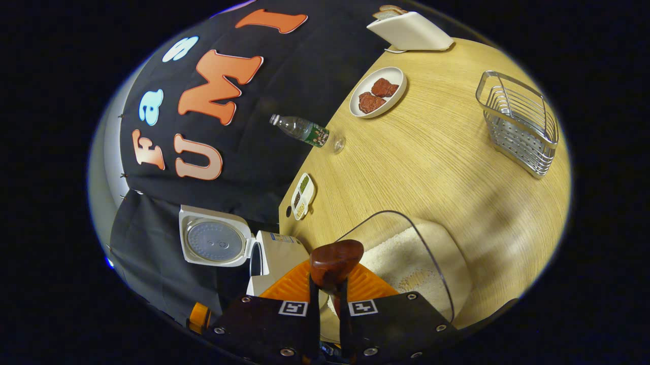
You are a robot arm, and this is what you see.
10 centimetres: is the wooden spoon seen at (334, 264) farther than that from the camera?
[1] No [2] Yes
[1] No
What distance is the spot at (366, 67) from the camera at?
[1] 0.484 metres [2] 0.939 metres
[1] 0.484 metres
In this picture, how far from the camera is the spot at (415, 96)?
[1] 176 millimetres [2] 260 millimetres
[2] 260 millimetres
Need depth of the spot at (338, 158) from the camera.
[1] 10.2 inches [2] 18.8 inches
[2] 18.8 inches
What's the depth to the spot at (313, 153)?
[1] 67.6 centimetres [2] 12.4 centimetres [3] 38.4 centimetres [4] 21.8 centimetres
[1] 67.6 centimetres
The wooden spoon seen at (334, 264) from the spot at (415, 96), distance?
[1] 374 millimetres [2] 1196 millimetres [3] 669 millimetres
[1] 374 millimetres
